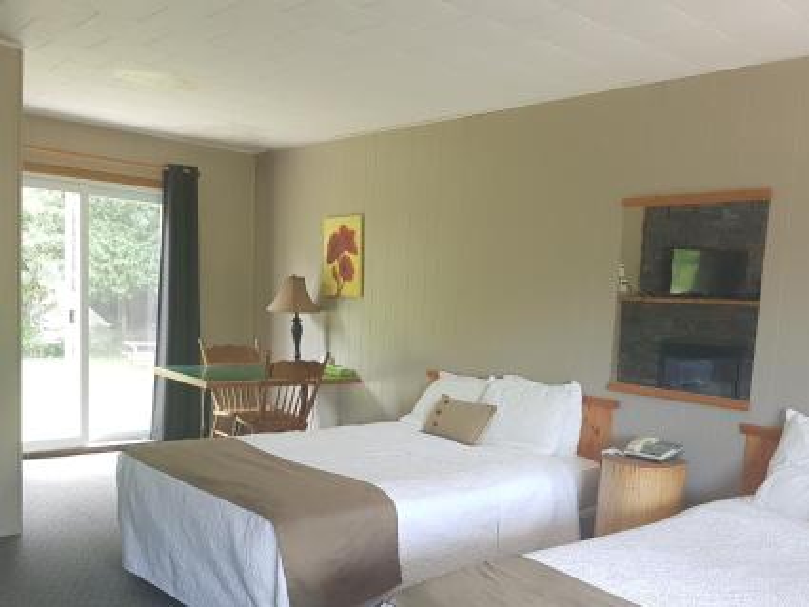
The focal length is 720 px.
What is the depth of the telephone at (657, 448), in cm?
321.8
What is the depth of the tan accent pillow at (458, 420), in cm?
380.3
